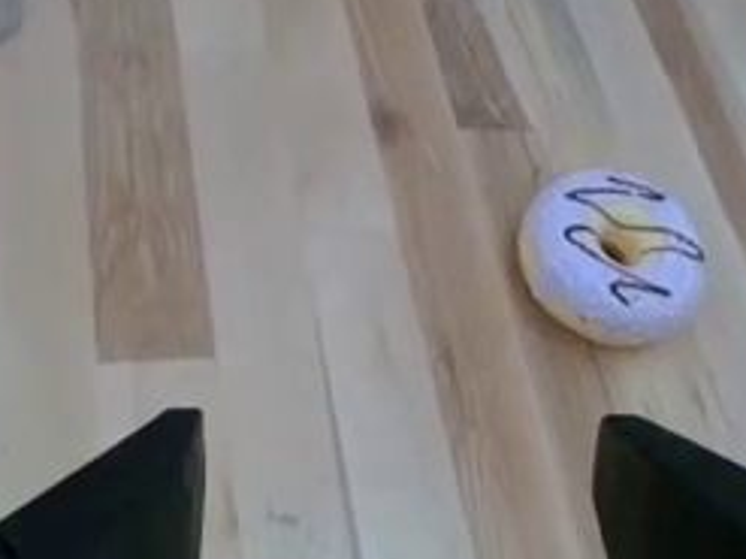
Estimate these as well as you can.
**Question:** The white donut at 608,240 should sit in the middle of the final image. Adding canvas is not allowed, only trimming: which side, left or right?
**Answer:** Left.

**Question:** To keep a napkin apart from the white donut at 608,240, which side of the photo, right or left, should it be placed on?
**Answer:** Left.

